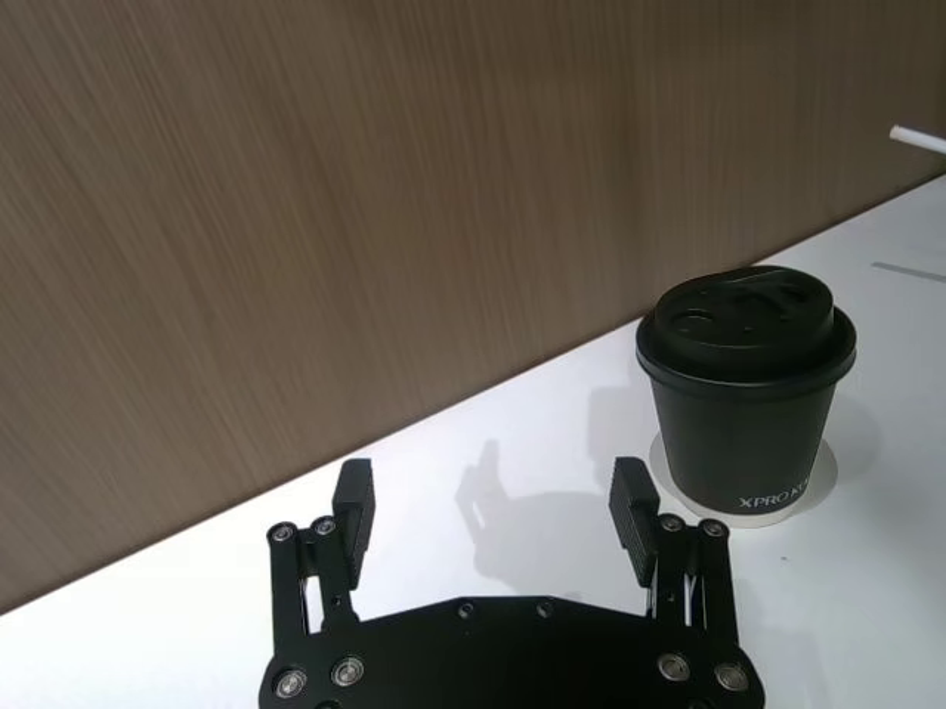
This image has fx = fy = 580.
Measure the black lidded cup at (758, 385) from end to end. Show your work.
Real size: about 11.3 cm
Edge pixels: (725, 273), (792, 501)
Size in pixels = sqrt((792 - 725)^2 + (501 - 273)^2) = 238 px
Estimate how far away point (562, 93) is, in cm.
38.1
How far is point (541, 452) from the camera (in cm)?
36.7
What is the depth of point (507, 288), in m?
0.42
